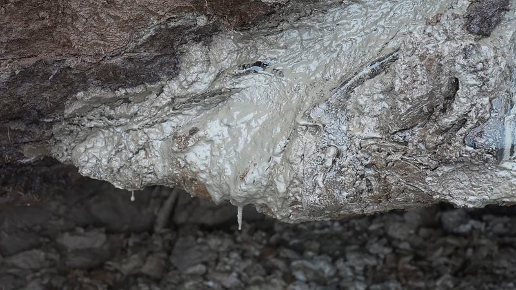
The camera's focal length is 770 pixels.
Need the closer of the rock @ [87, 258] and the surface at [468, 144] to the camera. the surface at [468, 144]
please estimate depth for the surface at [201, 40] roughly 107.1 cm
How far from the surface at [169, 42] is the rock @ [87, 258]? roughly 63.4 cm
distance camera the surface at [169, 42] roughly 106.3 cm
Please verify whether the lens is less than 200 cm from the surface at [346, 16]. yep
